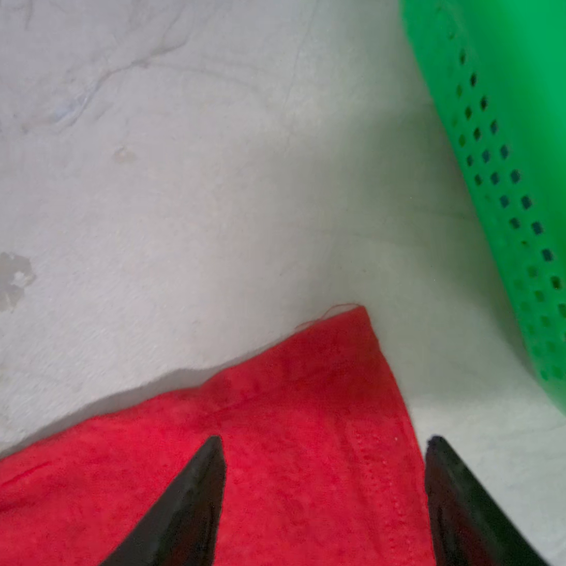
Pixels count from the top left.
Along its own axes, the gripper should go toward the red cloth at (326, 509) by 2 millimeters right and 47 millimeters down.
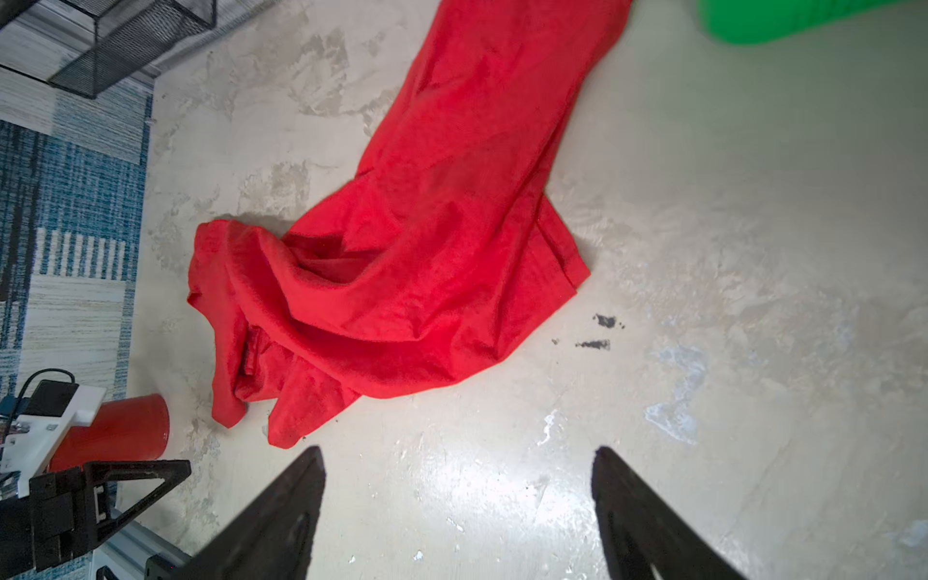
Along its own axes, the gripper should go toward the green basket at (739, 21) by 179 millimeters right and 135 millimeters up.
